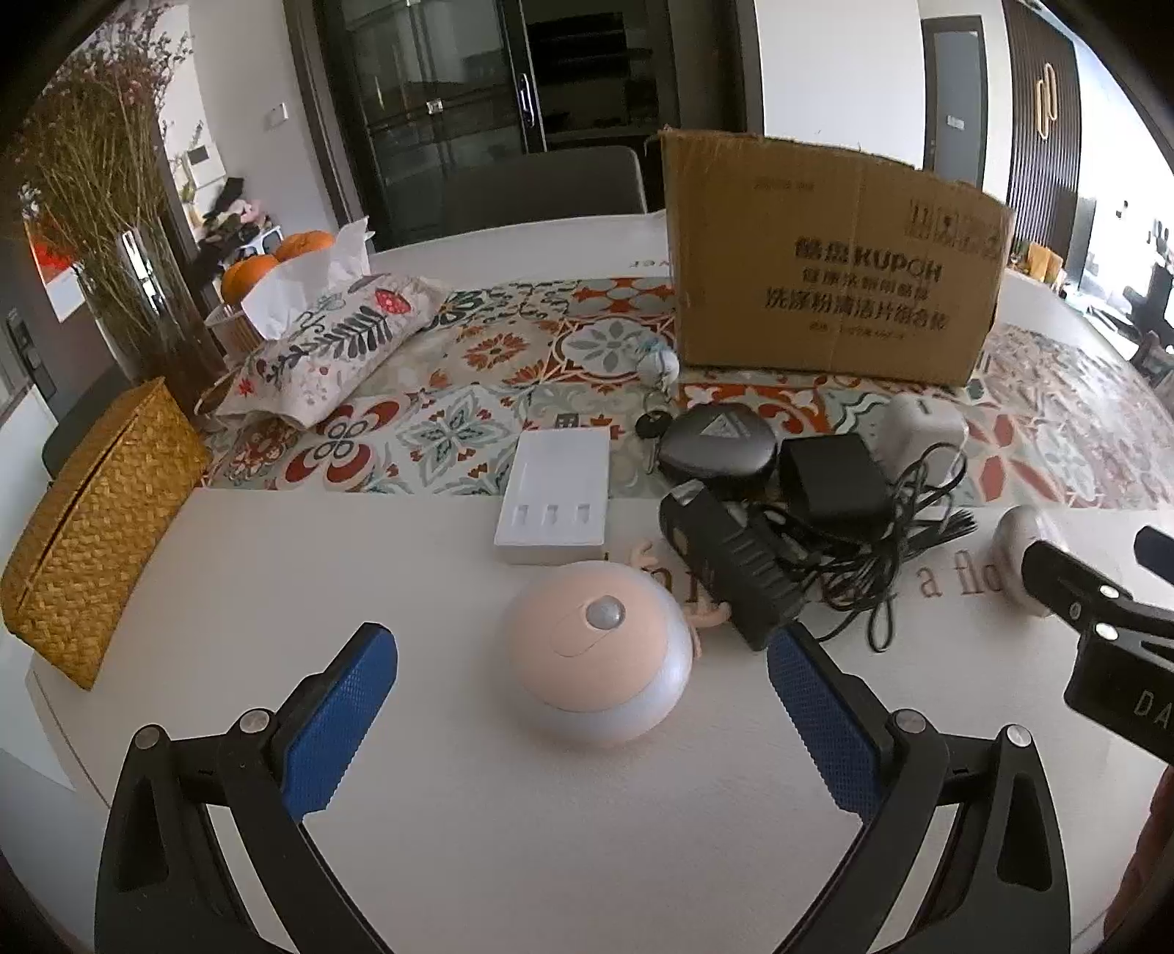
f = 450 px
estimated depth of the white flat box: 20.6 cm
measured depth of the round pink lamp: 13.6 cm
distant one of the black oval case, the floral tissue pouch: The floral tissue pouch
